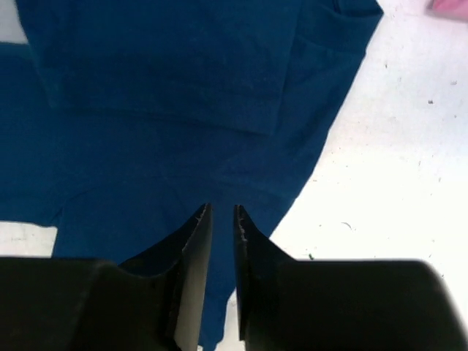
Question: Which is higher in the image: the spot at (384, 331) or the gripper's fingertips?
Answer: In the image, the gripper's fingertips appear higher than the spot at (384, 331).

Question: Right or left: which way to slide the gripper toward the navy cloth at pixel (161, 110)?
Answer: Left!

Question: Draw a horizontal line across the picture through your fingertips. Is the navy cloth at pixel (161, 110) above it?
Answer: Yes.

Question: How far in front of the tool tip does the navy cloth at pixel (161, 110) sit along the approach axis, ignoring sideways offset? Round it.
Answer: 9cm or so.

